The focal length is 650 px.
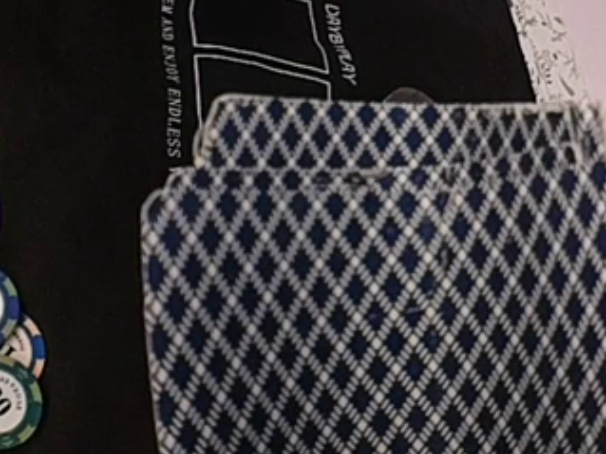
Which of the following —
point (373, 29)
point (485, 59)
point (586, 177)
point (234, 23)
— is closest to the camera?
point (586, 177)

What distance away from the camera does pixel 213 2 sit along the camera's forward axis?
15.33 inches

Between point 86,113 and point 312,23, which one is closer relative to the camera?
point 86,113

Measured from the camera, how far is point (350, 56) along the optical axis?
441 millimetres

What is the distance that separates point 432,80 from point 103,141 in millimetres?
269

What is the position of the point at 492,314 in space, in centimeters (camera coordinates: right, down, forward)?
(1.7, 0.8, 5.8)

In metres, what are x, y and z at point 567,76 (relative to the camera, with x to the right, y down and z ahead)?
(0.272, -0.153, 0.616)

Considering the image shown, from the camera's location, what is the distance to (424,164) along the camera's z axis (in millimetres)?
64

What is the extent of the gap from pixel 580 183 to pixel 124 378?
10.25 inches

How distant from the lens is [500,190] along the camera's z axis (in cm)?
5.9

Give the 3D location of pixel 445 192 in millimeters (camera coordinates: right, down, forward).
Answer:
(13, -3, 60)

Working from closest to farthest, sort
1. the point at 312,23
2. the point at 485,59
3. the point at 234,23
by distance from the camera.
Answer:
the point at 234,23, the point at 312,23, the point at 485,59

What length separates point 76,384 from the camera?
0.269 metres

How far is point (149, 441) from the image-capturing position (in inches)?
10.90

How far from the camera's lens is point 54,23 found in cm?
32.2

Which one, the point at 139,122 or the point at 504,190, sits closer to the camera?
the point at 504,190

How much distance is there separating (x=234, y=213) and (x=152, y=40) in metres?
0.324

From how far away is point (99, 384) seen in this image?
0.275 meters

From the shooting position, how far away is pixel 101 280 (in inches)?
11.56

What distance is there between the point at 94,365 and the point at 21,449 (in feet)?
0.167

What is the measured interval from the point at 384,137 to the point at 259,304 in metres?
0.022

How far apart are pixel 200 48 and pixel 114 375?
0.196 metres

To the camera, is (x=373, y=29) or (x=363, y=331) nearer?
(x=363, y=331)
